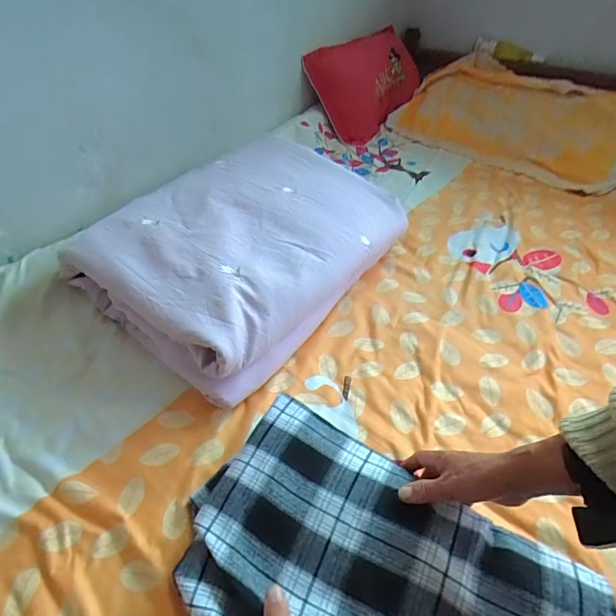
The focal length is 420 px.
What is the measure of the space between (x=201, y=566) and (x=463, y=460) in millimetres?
294

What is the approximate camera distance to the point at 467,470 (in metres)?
0.43

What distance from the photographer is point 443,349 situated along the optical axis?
694 mm

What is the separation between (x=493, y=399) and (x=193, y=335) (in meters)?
0.44

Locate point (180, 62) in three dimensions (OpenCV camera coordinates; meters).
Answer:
(-0.349, -0.673, 1.148)

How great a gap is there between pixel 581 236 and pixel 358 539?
82.5cm

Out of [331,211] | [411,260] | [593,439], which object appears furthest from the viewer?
[411,260]

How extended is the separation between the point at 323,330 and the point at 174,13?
818 millimetres

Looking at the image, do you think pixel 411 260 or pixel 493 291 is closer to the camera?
pixel 493 291

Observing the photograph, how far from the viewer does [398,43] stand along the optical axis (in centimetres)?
137.0

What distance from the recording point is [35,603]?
0.45 metres

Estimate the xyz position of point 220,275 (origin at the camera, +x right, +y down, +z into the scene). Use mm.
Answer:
(-128, -48, 616)

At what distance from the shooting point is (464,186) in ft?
3.61

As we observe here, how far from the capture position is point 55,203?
810 millimetres

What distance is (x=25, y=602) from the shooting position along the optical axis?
44.9 cm

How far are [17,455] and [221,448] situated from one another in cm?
27.3

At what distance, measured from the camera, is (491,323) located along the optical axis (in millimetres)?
741

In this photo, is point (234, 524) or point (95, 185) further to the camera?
point (95, 185)

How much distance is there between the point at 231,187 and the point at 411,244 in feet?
1.33

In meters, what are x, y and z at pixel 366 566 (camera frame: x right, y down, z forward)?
(0.060, 0.266, 0.431)

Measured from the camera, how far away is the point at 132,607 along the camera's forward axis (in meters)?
0.45

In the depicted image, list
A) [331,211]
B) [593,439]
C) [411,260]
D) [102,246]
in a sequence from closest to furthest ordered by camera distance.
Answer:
1. [593,439]
2. [102,246]
3. [331,211]
4. [411,260]
